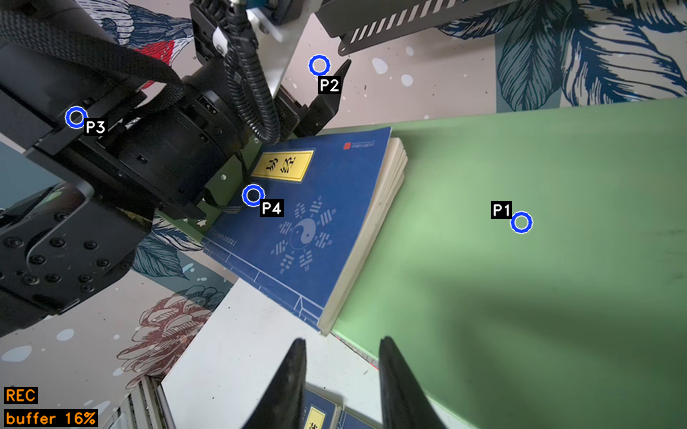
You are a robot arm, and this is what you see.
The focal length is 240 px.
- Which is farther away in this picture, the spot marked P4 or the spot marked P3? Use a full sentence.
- Given the spot marked P4 and the spot marked P3, the farther one from the lens is the spot marked P4.
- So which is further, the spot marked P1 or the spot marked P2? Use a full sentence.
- Looking at the spot marked P1 and the spot marked P2, the one further back is the spot marked P2.
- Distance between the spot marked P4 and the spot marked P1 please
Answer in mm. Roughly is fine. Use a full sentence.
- The segment joining the spot marked P4 and the spot marked P1 has a length of 223 mm.
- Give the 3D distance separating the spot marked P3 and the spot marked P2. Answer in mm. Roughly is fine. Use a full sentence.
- The direct distance between the spot marked P3 and the spot marked P2 works out to 520 mm.
